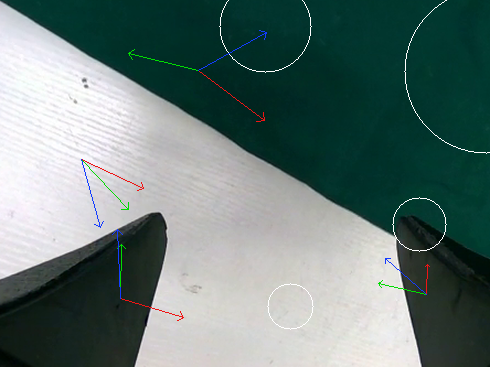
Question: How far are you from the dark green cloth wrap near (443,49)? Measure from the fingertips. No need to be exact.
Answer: 15 cm.

